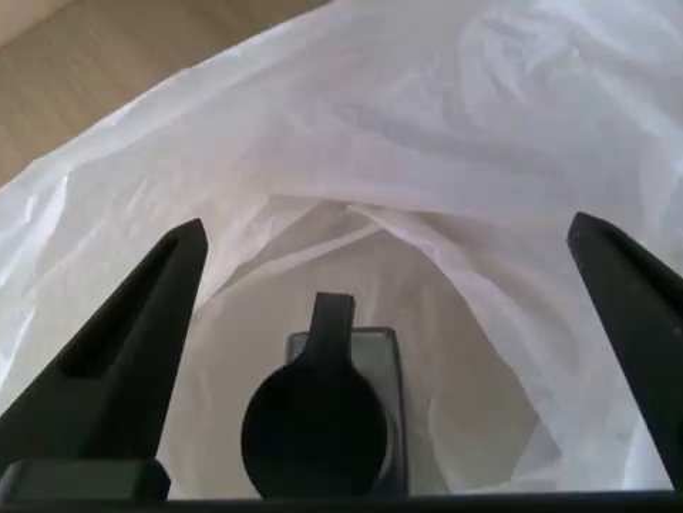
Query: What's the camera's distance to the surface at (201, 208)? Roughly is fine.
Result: 258 mm from the camera.
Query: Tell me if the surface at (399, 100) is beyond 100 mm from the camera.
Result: yes
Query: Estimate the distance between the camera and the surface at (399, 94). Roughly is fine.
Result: Approximately 268 mm.
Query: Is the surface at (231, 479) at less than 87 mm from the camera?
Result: no
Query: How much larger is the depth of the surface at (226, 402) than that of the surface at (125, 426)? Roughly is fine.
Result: Estimated 127 mm.
